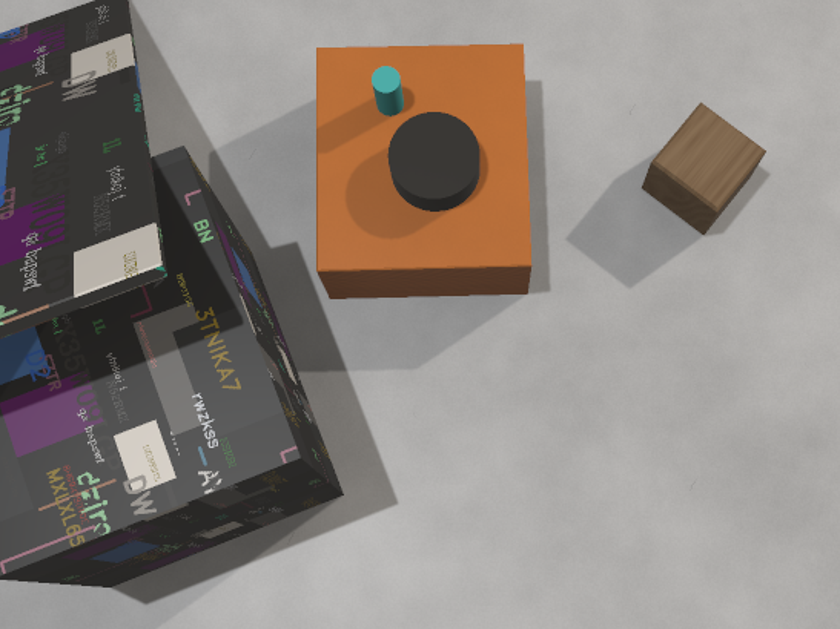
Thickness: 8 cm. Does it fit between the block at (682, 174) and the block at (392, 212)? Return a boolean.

false

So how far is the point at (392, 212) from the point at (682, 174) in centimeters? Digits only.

11

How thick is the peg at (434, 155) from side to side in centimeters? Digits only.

3

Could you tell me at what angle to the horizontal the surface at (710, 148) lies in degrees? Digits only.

0

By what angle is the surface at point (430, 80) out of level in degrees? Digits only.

0

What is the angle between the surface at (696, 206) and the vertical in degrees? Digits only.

1

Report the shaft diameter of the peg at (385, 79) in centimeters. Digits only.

1

